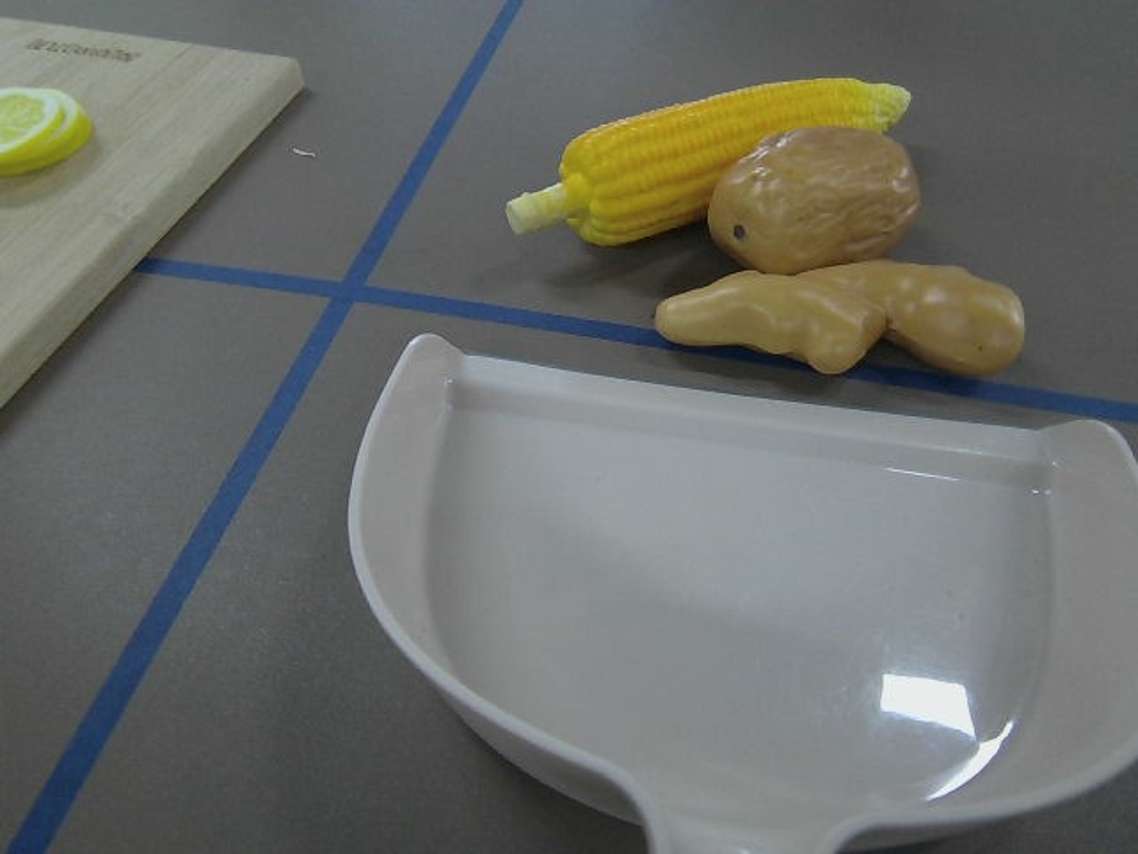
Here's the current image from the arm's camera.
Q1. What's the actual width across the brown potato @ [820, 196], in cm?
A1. approximately 5.7 centimetres

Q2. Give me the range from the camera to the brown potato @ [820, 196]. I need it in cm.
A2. approximately 31.3 centimetres

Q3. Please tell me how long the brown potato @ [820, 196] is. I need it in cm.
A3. approximately 8.3 centimetres

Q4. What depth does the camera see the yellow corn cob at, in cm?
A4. approximately 33.1 centimetres

